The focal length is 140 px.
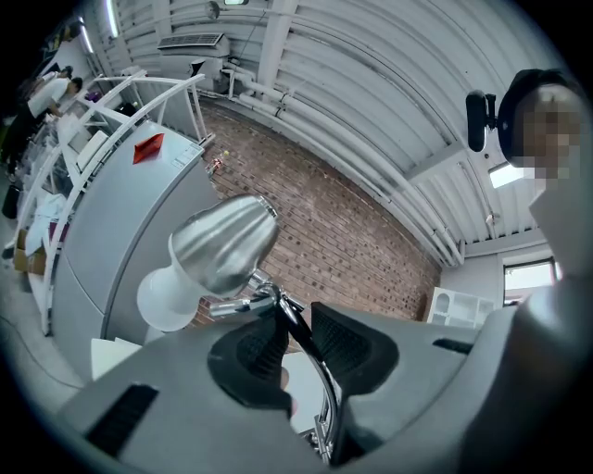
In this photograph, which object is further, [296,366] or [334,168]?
[334,168]

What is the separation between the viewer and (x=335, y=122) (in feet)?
3.39

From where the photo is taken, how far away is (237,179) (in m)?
1.15

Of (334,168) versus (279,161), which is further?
(334,168)

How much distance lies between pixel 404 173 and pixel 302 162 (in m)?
1.28

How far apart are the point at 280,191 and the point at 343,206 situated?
0.67m

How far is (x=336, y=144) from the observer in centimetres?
121.2

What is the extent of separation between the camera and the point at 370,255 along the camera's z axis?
139.7 centimetres

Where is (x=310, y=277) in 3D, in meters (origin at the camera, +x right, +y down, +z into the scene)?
(0.115, 0.356, 1.164)

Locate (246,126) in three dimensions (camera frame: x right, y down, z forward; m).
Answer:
(-0.573, -1.246, 1.300)

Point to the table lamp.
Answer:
(222, 243)

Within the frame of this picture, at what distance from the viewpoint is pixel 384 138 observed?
1.22 meters

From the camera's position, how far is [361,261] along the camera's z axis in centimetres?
135.0

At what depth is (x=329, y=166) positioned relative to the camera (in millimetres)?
1492

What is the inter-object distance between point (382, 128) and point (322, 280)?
1.69 meters

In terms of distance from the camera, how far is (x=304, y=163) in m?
1.40

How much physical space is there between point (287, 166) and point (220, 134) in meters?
0.82

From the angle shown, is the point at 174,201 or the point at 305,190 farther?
the point at 305,190
